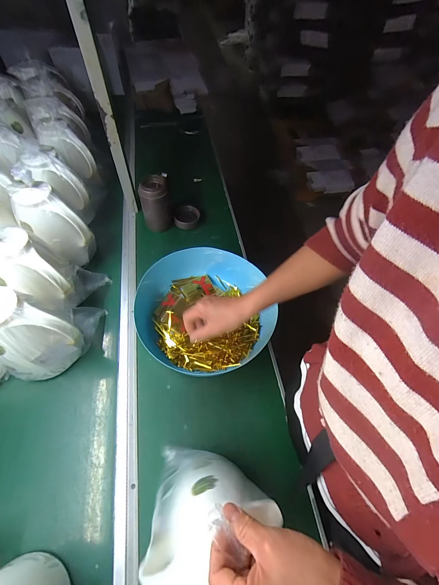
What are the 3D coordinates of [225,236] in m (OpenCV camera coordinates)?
(0.022, -0.193, 0.892)

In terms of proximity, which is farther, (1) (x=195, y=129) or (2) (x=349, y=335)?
(1) (x=195, y=129)

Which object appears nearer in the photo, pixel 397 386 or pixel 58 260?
pixel 397 386

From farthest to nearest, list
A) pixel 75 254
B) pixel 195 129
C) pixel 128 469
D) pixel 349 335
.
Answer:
pixel 195 129 → pixel 75 254 → pixel 128 469 → pixel 349 335

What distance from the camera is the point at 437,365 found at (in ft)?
0.58

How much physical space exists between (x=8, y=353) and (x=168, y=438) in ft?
1.16

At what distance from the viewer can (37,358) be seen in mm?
527

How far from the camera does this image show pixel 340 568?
0.23 metres

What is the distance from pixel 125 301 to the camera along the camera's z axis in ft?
2.41

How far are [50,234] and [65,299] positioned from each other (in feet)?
0.62

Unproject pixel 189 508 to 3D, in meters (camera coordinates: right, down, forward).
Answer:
(-0.041, 0.287, 0.344)

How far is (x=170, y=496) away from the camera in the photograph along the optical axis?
0.41m

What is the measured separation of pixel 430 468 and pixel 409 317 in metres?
0.11

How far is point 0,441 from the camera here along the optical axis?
56.1 centimetres

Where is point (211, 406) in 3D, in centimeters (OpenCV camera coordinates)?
(-1.8, 26.6, 60.5)

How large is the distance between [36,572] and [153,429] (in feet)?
0.84

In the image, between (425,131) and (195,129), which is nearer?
(425,131)

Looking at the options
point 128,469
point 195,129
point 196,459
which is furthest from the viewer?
point 195,129

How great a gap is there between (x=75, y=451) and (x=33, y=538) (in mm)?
140

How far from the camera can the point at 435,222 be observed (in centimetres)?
17.0

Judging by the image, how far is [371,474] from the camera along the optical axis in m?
0.23

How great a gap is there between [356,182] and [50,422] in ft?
7.96

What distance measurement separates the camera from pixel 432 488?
0.599ft
